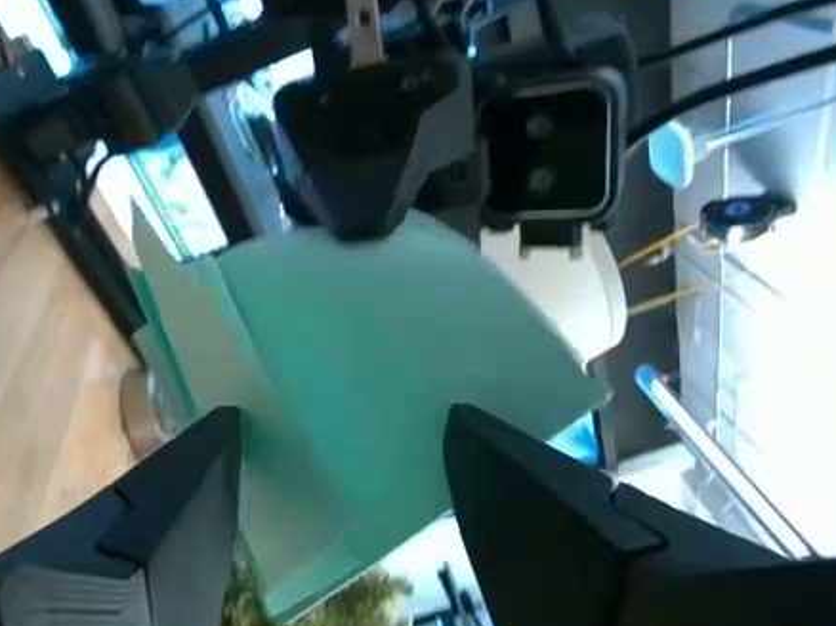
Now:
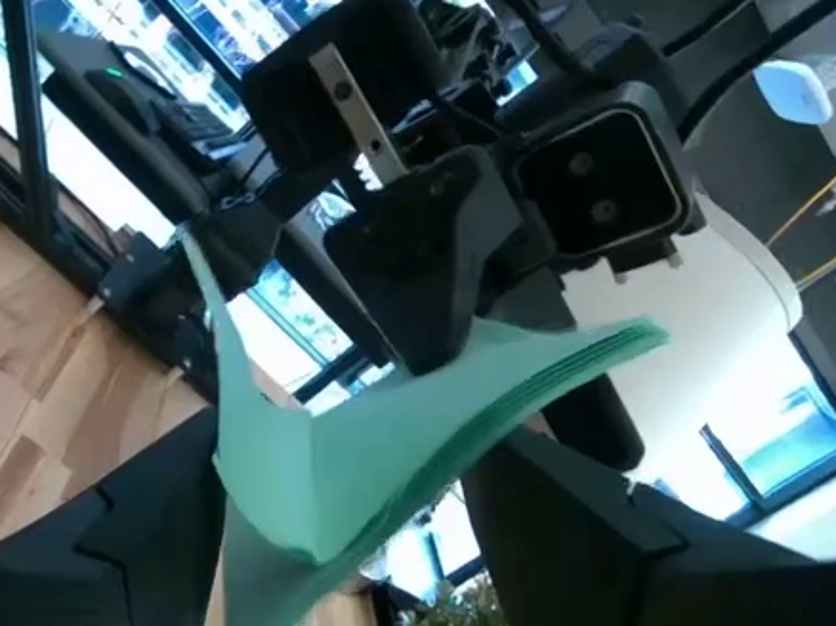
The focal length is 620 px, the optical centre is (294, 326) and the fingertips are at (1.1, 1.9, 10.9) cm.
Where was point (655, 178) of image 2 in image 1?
[599, 163]
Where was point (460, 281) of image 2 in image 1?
[407, 177]
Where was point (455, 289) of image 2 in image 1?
[401, 180]
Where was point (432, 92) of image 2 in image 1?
out of view
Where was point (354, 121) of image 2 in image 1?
out of view
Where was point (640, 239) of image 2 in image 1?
[558, 220]
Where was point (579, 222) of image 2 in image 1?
[513, 182]
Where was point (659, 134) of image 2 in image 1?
[618, 124]
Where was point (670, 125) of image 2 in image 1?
[625, 125]
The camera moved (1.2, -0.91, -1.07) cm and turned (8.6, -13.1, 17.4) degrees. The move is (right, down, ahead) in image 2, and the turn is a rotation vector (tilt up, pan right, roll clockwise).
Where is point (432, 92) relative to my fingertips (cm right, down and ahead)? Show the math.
Match in image 1: out of view, so can't triangulate
Depth by eye ≈ 20.7 cm
Right of the camera = (x - centre x) × depth / focal length = (432 - 294) × 20.7 / 620 = 4.6 cm
Down from the camera = (y - centre y) × depth / focal length = (92 - 326) × 20.7 / 620 = -7.8 cm
From the fingertips = (right, down, depth) - fingertips = (4.6, -7.8, 20.7) - (1.1, 1.9, 10.9) = (3.5, -9.7, 9.8) cm
Is that point where the fingertips would close? no
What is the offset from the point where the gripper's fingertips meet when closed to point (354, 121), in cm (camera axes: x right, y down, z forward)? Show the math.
Match in image 1: out of view, so can't triangulate
Depth by eye ≈ 20.9 cm
Right of the camera = (x - centre x) × depth / focal length = (354 - 294) × 20.9 / 620 = 2.0 cm
Down from the camera = (y - centre y) × depth / focal length = (121 - 326) × 20.9 / 620 = -6.9 cm
From the fingertips = (right, down, depth) - fingertips = (2.0, -6.9, 20.9) - (1.1, 1.9, 10.9) = (0.9, -8.8, 10.0) cm
Is that point where the fingertips would close? no
